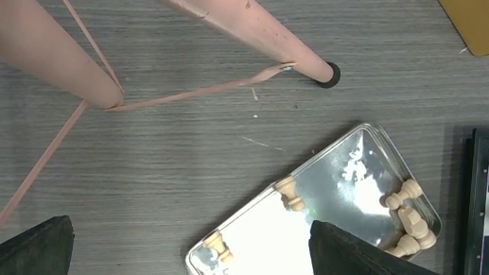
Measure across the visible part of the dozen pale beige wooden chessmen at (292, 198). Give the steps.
Real size ≈ 2.8 cm
Edge pixels: (282, 180), (299, 210)
Size in pixels = √((299 − 282)² + (210 − 180)²) = 34 px
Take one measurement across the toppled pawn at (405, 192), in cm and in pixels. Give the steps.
Real size ≈ 2.9 cm
Edge pixels: (387, 205), (418, 184)
Size in pixels = √((418 − 387)² + (205 − 184)²) = 37 px
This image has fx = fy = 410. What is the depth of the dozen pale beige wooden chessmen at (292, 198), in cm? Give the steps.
Distance = focal length × real size ÷ size in pixels = 410 × 2.8 ÷ 34 = 33.8 cm
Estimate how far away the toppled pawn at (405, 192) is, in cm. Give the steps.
Distance = focal length × real size ÷ size in pixels = 410 × 2.9 ÷ 37 = 32.1 cm
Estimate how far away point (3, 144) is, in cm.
31.7
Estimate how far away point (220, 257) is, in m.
0.324
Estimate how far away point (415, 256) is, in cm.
35.0
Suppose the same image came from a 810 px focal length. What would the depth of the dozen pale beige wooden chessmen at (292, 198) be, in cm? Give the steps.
Distance = focal length × real size ÷ size in pixels = 810 × 2.8 ÷ 34 = 66.7 cm
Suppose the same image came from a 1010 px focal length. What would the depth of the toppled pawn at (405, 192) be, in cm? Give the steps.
Distance = focal length × real size ÷ size in pixels = 1010 × 2.9 ÷ 37 = 79.2 cm
